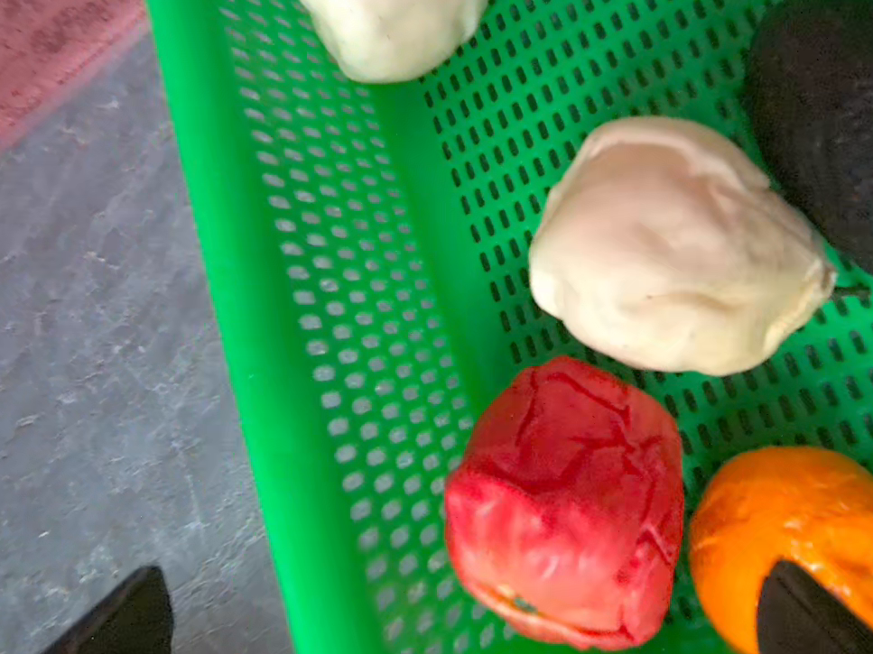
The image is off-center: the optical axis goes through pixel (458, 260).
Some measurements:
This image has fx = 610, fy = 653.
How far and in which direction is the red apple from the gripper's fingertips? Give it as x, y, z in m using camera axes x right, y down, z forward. (0.029, 0.010, 0.061)
